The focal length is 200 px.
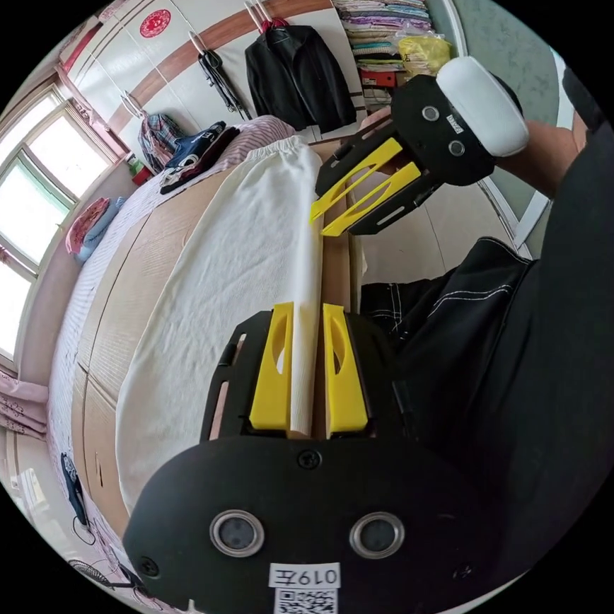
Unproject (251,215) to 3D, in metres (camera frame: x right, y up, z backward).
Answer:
(-0.127, 0.211, -0.420)

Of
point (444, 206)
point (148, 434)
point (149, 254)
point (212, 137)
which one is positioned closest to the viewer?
point (148, 434)

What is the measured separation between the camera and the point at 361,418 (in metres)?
0.06

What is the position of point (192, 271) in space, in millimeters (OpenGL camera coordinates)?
(-263, 80, -408)

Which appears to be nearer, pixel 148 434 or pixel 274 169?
pixel 148 434

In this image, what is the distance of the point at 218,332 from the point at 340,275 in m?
0.23

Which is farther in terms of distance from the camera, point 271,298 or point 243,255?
point 243,255

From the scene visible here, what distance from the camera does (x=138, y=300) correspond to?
0.47 m

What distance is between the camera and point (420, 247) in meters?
1.10

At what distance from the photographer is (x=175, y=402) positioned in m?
0.29

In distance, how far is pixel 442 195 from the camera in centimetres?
118.5

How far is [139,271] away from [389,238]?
131.4 centimetres

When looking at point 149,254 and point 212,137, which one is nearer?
point 149,254

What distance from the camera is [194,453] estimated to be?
0.149 ft

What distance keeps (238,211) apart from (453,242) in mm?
1272

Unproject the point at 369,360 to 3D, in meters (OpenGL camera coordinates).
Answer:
(0.028, -0.024, -0.085)

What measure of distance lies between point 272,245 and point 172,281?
0.28m

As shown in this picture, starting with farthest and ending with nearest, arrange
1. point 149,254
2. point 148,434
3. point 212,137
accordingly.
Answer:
point 212,137 → point 149,254 → point 148,434

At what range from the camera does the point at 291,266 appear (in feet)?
1.04

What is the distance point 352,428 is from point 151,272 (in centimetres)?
68.4

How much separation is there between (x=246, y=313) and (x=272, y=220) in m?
0.20

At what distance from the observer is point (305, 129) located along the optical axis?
64.29 inches

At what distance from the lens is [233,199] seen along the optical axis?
46.5cm
